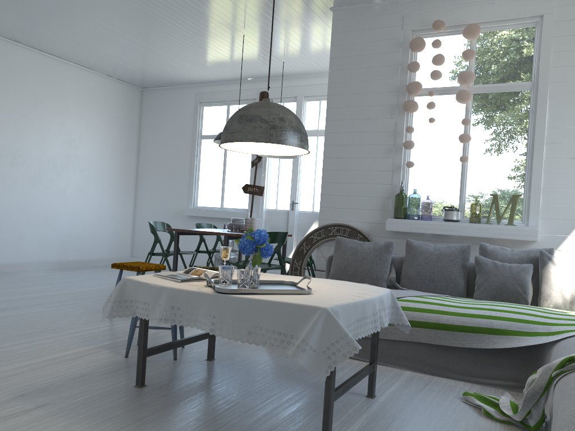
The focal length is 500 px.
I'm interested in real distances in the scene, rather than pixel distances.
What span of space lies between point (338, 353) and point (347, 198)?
134 inches

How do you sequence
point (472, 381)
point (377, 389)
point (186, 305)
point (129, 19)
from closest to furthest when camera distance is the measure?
point (186, 305) → point (377, 389) → point (472, 381) → point (129, 19)

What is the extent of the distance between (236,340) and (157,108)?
27.8 ft

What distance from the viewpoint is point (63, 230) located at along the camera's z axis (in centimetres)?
891

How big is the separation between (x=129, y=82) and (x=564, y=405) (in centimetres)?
966

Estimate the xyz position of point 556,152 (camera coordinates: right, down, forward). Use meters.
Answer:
(2.60, -0.70, 4.82)

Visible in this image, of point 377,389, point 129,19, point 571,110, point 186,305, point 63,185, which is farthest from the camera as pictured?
point 63,185

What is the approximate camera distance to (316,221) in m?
8.57

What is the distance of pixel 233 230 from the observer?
3588 cm

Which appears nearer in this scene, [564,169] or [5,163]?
[564,169]

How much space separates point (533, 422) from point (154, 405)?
215cm

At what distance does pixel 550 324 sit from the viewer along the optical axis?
12.0 ft

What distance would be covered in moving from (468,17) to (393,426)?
4.27 meters

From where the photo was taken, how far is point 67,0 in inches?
243

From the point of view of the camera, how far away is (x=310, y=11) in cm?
602

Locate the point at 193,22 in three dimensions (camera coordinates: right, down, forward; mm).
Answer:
(-1248, -2686, 6604)

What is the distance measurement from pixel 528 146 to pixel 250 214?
498cm

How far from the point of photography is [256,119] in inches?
119

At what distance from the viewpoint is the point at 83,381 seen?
324 cm

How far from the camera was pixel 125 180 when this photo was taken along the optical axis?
1016 centimetres

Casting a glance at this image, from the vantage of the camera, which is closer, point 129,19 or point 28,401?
point 28,401

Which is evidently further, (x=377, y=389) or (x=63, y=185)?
(x=63, y=185)

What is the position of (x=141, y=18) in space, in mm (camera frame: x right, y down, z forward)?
(-1934, -2732, 6607)
